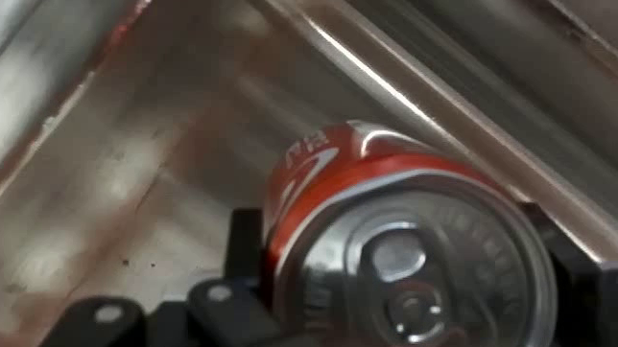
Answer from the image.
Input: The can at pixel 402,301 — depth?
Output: 0.147 metres.
